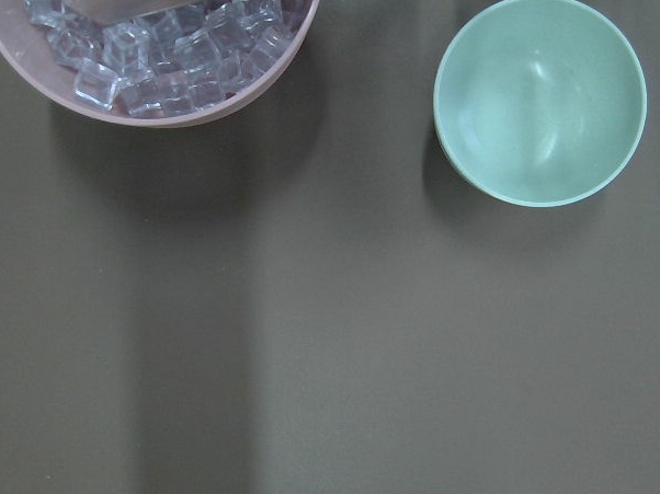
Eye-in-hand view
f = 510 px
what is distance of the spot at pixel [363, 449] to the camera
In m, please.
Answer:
0.371
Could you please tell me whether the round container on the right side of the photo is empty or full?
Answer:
It is empty.
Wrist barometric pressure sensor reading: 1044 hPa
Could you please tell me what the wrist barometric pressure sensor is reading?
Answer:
The wrist barometric pressure sensor is reading 1044 hPa.
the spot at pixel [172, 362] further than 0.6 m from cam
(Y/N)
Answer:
N
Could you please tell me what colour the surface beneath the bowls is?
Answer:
The surface is grey.
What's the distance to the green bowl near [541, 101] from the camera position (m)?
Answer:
0.365
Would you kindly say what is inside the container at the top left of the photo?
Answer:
Clear, ice-like cubes
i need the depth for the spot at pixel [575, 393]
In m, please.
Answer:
0.373
